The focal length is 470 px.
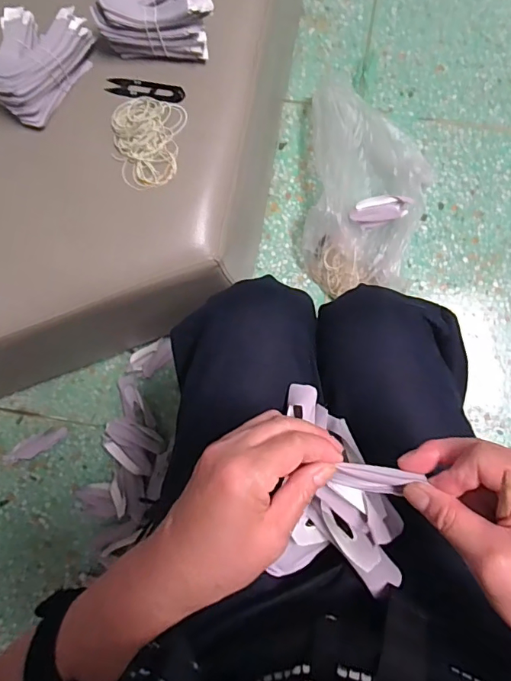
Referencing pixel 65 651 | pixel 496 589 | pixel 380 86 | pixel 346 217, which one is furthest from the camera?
pixel 380 86

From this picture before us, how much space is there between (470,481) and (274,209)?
752 millimetres

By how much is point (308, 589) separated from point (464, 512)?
20.1 centimetres

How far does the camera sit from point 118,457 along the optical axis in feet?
2.92

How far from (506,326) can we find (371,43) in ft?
2.16

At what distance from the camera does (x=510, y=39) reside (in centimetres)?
92.2

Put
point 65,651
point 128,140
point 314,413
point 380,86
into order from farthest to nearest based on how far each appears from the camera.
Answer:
point 380,86 > point 128,140 > point 314,413 > point 65,651

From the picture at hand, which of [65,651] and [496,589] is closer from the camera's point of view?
[496,589]

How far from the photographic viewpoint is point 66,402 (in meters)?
0.94

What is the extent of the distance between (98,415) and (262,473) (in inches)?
28.78

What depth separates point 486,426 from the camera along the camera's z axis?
0.87 m

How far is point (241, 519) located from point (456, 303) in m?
0.76

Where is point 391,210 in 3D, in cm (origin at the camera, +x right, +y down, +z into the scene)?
(25.1, -24.0, 83.9)

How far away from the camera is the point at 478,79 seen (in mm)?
918

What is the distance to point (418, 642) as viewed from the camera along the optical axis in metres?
0.36

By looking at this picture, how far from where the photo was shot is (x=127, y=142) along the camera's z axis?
22.47 inches

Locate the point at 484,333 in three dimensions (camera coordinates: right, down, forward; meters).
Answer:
(0.440, -0.015, 0.886)

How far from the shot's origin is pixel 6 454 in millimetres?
925

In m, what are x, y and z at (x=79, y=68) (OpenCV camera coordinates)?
(-0.224, -0.348, 0.586)

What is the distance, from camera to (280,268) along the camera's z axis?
0.93 meters

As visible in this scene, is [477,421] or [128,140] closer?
[128,140]

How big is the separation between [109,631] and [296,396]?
209 mm

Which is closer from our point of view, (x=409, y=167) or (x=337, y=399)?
(x=337, y=399)
